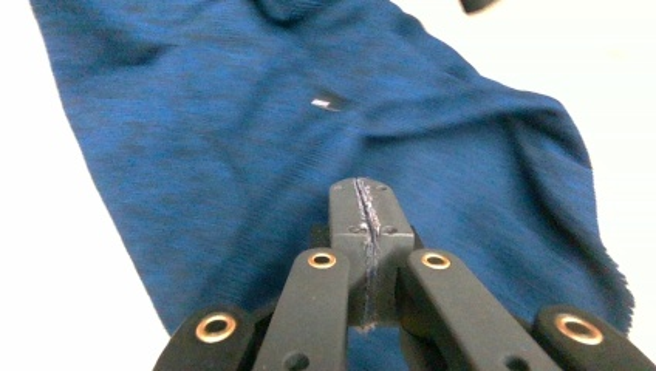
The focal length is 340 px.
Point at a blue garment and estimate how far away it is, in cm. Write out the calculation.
Position in the image: (194, 78)
Opposite edges: (87, 165), (590, 165)
Apparent span = 590 - 87 = 503 px
True span ≈ 25.0 cm
Depth = focal length * true span / apparent span = 340 * 25.0 / 503 = 16.9 cm
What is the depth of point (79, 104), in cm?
16.7
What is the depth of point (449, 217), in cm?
16.2
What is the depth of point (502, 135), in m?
0.182
